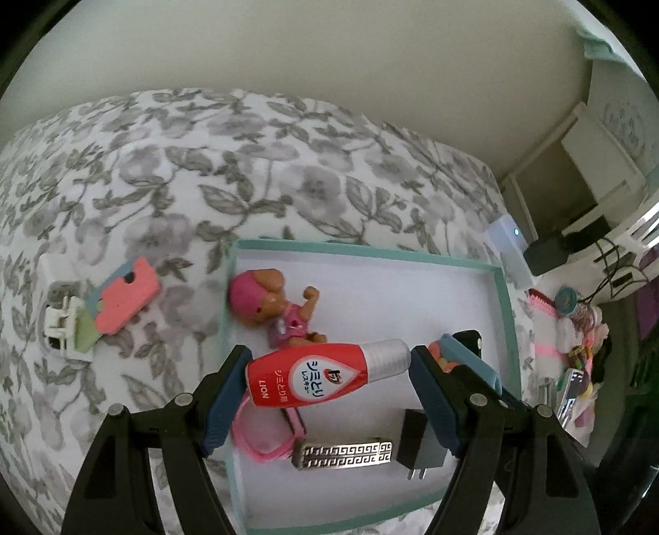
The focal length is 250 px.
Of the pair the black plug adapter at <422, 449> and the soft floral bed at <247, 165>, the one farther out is the soft floral bed.
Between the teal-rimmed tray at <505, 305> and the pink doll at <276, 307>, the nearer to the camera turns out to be the pink doll.
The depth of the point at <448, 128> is 0.379 meters.
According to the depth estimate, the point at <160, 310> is 0.175 meters from the camera.
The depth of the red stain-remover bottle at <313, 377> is 0.102 meters.
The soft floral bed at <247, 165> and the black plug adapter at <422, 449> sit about 0.307 meters from each other.
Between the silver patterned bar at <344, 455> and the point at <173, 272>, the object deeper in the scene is the point at <173, 272>.
